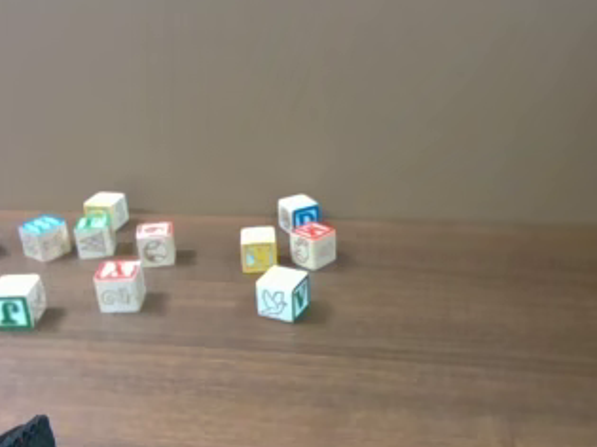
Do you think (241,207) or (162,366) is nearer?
(162,366)

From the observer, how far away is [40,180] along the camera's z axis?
68.0 cm

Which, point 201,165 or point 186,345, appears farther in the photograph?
point 201,165

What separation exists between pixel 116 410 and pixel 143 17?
0.368m

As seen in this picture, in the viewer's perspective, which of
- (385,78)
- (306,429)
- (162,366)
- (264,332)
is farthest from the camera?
(385,78)

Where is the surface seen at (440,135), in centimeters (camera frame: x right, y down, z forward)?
(13.8, -8.5, 58.6)

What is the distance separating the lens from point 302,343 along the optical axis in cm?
43.6

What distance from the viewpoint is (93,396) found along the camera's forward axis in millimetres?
398

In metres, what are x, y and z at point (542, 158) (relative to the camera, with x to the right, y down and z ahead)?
(0.237, -0.063, 0.577)

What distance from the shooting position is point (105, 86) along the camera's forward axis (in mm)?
622

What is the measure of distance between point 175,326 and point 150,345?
0.088 ft

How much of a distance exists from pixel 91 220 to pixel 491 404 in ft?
1.277

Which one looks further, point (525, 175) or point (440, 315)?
point (525, 175)

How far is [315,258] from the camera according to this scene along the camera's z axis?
1.755 feet

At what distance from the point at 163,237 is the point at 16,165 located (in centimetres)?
23.5

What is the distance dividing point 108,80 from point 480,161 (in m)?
0.372

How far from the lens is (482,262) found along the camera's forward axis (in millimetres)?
533

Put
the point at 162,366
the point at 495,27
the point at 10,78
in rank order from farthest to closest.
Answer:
the point at 10,78 > the point at 495,27 > the point at 162,366

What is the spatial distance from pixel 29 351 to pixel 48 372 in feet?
0.113

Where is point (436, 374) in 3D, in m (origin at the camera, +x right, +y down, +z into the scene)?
(0.092, 0.099, 0.398)

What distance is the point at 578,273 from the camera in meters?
0.507

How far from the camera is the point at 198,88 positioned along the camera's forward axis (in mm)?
607

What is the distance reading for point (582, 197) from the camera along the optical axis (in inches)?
23.12
